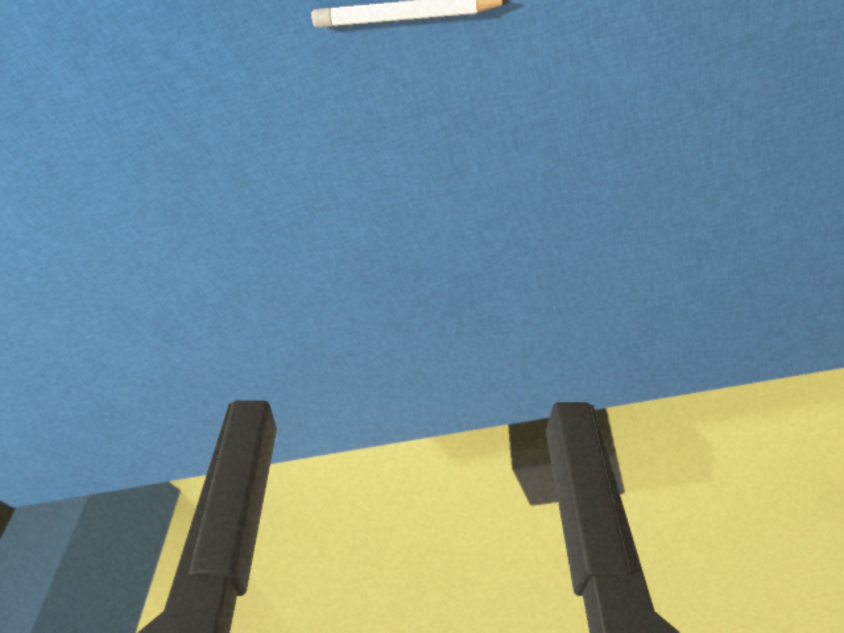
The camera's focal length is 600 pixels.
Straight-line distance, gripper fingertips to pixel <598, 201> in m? ~0.322m
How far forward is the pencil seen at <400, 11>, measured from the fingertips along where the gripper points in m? ~0.259m
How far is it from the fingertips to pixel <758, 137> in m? ~0.349m
